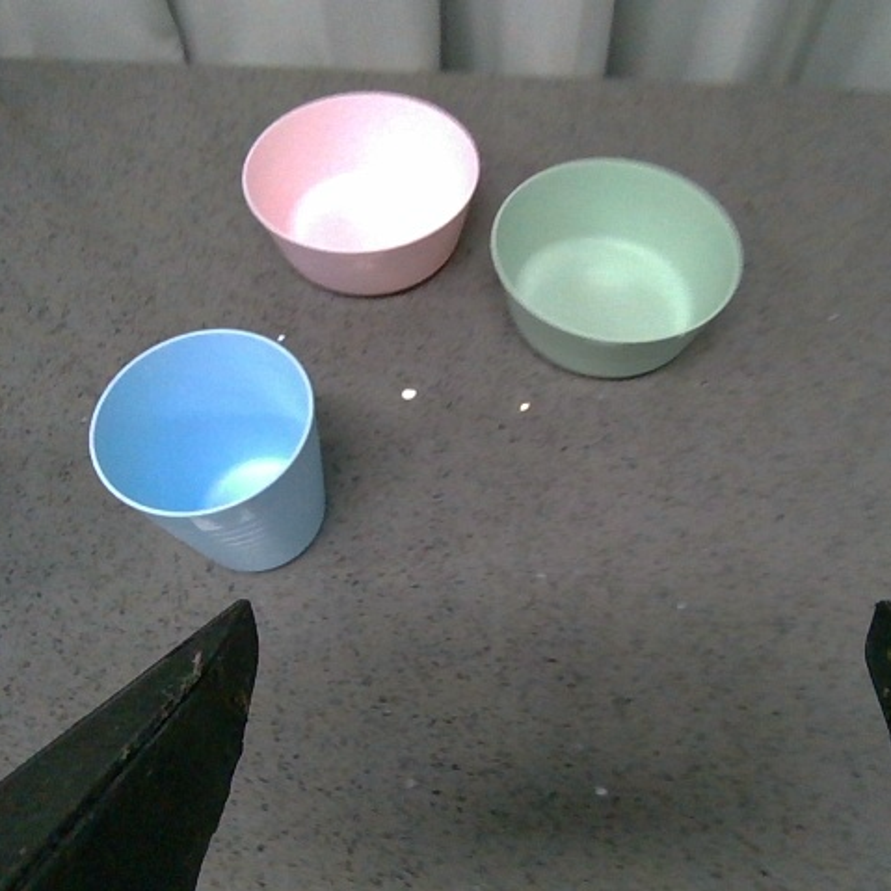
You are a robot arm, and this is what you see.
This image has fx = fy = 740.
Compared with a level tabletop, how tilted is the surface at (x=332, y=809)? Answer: 0°
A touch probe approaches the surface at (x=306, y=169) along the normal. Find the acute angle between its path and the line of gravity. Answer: 67°
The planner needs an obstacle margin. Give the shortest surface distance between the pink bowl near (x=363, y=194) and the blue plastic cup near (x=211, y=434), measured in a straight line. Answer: 3.3 inches
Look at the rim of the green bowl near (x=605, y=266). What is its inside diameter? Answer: 4.4 inches
